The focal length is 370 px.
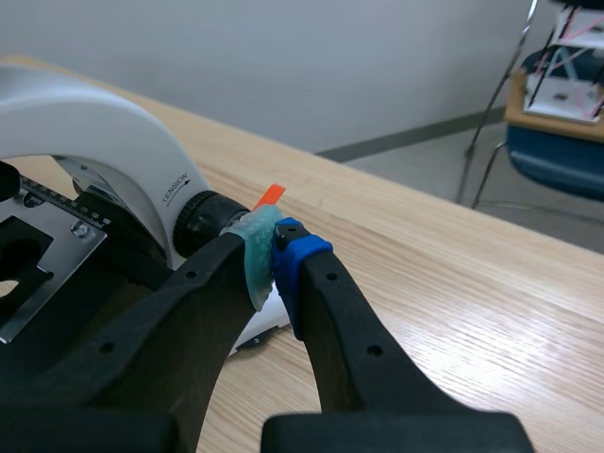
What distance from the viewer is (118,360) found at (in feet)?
0.204

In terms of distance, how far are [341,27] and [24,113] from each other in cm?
104.7

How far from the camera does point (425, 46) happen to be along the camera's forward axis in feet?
3.859

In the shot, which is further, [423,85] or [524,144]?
[423,85]

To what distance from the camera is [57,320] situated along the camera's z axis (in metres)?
0.197

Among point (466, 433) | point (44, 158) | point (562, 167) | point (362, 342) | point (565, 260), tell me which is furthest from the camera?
point (562, 167)

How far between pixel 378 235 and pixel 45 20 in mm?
863

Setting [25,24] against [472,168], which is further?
[472,168]

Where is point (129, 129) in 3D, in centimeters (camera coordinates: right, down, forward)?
(-10.4, -5.5, 21.3)

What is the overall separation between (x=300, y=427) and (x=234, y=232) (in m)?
0.073

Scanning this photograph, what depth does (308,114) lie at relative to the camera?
121.8cm

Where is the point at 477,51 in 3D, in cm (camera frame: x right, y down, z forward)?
(54.8, -56.2, 118.5)

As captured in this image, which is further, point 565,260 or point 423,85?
point 423,85

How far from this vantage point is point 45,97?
0.169m

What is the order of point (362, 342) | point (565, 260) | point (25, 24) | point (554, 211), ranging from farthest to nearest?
point (554, 211)
point (25, 24)
point (565, 260)
point (362, 342)

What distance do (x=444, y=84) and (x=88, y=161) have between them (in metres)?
1.337

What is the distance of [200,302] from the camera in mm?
85

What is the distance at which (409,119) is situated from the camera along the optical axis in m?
1.392

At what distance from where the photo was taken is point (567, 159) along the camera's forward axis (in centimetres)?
90.4

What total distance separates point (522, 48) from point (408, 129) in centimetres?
46.0

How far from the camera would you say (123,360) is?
0.062 metres

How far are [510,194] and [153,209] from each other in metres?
1.368

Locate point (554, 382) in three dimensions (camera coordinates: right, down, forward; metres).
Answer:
(0.218, 0.140, 0.322)
